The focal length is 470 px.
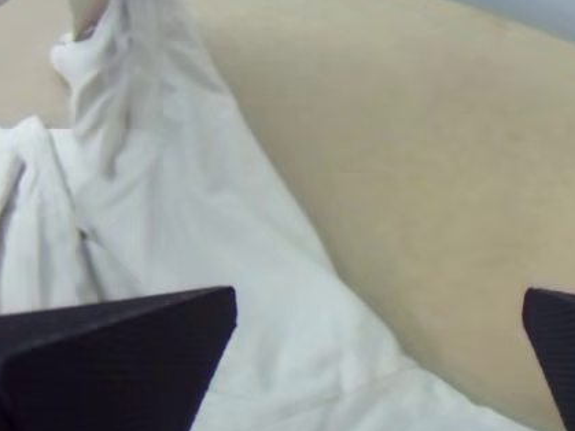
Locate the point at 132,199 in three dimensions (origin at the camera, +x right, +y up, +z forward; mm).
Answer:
(-102, 9, 297)

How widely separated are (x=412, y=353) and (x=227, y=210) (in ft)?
0.44

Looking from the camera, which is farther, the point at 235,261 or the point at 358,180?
the point at 358,180

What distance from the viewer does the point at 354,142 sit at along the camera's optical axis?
12.53 inches

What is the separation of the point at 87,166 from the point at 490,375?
29.4 cm

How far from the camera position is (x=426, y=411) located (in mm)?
216

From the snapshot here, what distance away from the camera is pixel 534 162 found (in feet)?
0.96

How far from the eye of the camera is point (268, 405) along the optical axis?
9.00 inches

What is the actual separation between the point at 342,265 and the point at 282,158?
9.0cm

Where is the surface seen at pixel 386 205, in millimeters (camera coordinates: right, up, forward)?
(61, 6, 287)

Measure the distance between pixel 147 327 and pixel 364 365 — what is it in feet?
0.59

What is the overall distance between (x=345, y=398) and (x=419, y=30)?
0.32 m

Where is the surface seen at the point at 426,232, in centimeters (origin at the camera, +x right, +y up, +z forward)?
(8.2, -1.1, 27.3)

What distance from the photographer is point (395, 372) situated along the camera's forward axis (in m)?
0.23

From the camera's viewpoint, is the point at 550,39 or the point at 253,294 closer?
the point at 253,294

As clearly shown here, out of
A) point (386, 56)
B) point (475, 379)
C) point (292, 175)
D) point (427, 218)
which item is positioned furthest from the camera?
point (386, 56)

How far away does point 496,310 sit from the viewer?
240mm

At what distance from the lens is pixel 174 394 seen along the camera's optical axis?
85 mm

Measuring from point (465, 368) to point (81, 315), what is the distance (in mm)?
209

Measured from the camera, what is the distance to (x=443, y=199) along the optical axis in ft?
0.94

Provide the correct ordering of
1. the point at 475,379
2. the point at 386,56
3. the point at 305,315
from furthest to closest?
the point at 386,56
the point at 305,315
the point at 475,379

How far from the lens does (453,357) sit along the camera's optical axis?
0.23 m

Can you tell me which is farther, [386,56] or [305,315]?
[386,56]
